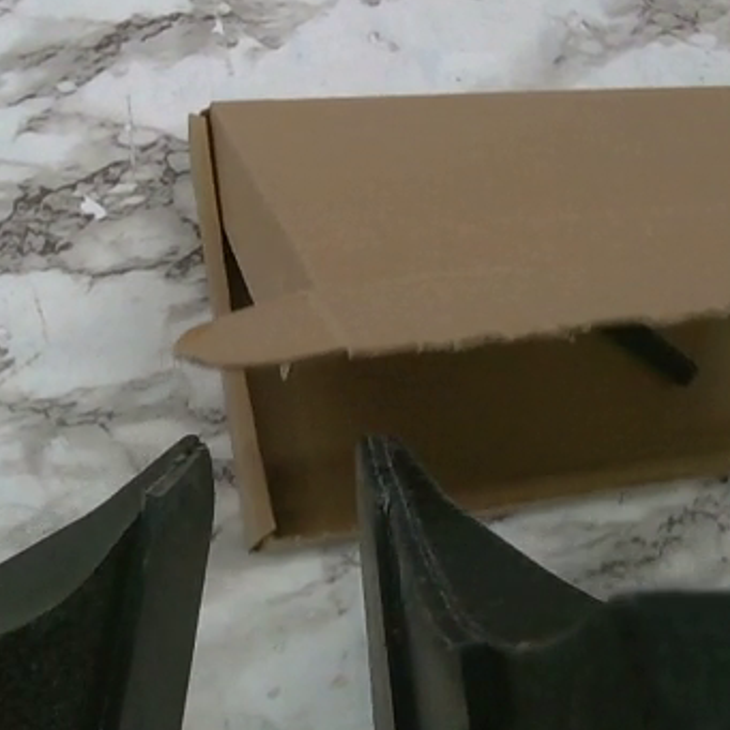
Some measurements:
Answer right or left: which side of the gripper is the lid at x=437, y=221 on in the image?
Right.
In this frame, does nudging the gripper right put more distance between it and the box at x=457, y=275? Reply YES or NO.
NO.
Does a forward move of 0.03 m take the gripper's fingertips past the lid? Reply YES or NO.
NO.
